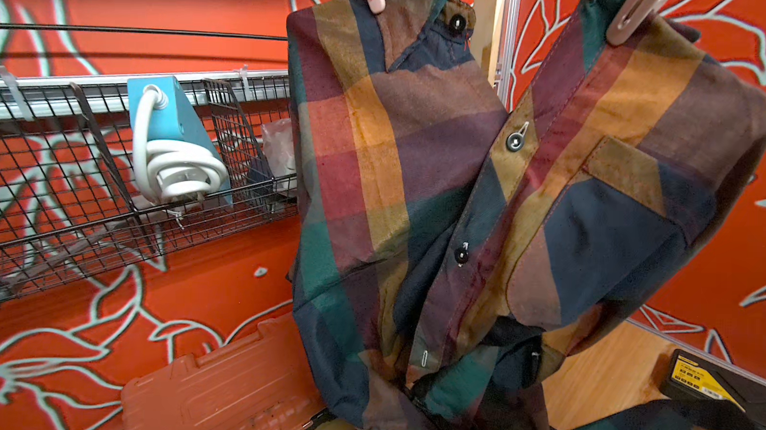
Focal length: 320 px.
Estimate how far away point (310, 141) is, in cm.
27.9
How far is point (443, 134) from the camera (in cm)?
25.1
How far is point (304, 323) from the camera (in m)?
0.302
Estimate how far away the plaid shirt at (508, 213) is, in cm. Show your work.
Actual span: about 29.5 cm
Opposite edges: (301, 213), (726, 213)
Span in the image = 726 - 301 = 425 px
Depth = focal length * actual span / span in the image = 320 * 29.5 / 425 = 22.2 cm
